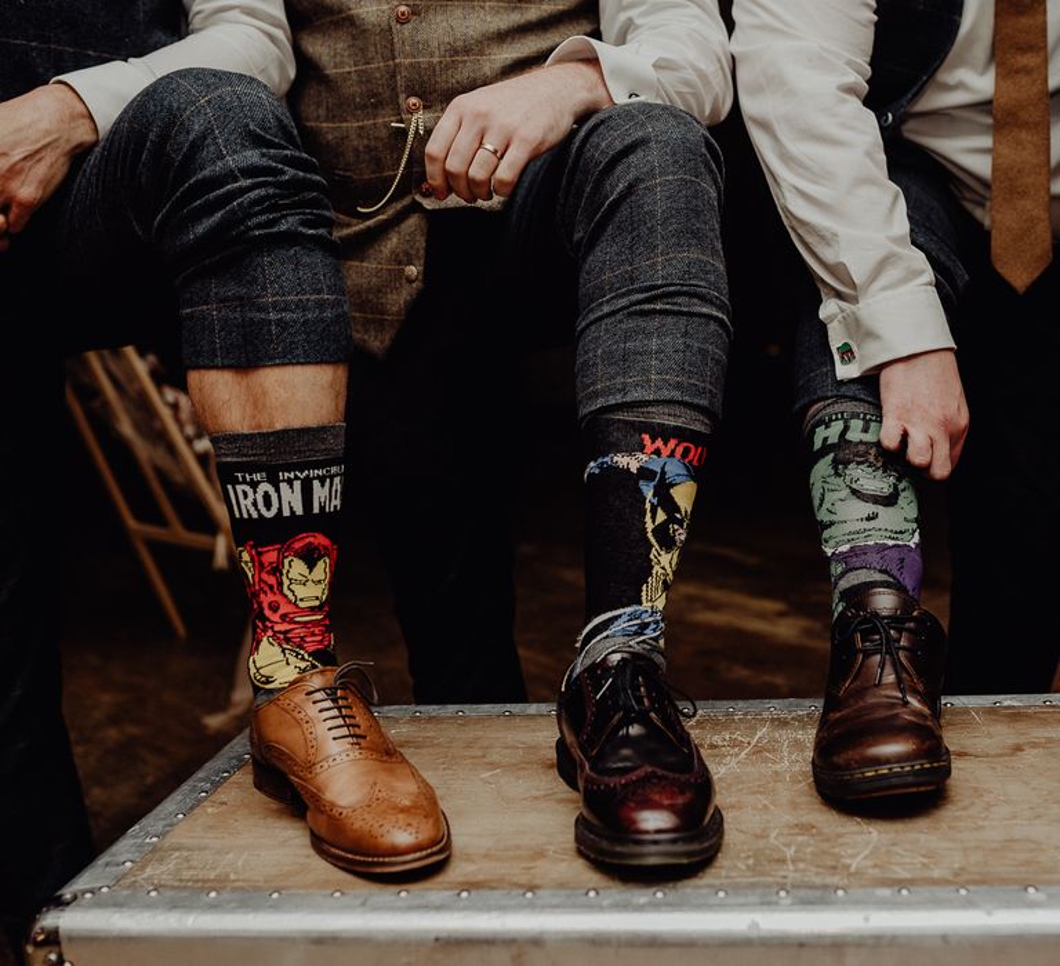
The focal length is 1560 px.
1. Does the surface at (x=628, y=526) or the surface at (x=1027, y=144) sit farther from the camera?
the surface at (x=1027, y=144)
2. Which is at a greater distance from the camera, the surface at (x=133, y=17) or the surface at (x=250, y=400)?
the surface at (x=133, y=17)
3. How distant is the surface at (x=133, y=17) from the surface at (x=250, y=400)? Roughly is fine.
approximately 0.5m
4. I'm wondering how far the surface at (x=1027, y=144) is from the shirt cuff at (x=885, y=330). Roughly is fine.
approximately 0.3m
